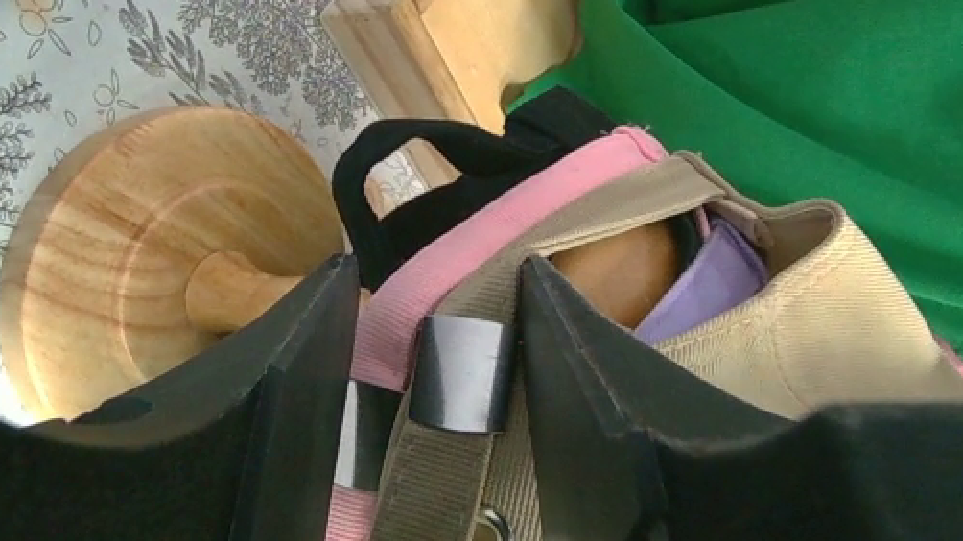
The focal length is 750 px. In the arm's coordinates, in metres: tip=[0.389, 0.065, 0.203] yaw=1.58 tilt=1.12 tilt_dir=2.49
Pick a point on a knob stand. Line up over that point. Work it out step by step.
Knob stand: at (150, 252)
Where the gripper would land: (432, 267)
Error right in the picture ≈ 0.034 m, ignoring height (the point only appears left of the landing spot because of the viewpoint)
Error up in the picture ≈ -0.022 m, ignoring height (the point only appears above the landing spot because of the viewpoint)
Picture right, in the arm's axes = (cos(yaw), sin(yaw)) = (cos(1.58), sin(1.58)) = (-0.009, 1.000)
Picture up, in the arm's axes = (-sin(yaw), cos(yaw)) = (-1.000, -0.009)
Move = error right × picture right + error up × picture up = 0.034 × (-0.009, 1.000) + (-0.022) × (-1.000, -0.009) = (0.022, 0.034) m
Goal = tip + move = (0.389, 0.065) + (0.022, 0.034) = (0.411, 0.099) m
Distance to move = √(0.022² + 0.034²) = 0.040 m
Lined up before moving (within 0.02 m)? 0.040 ≥ 0.02, so no
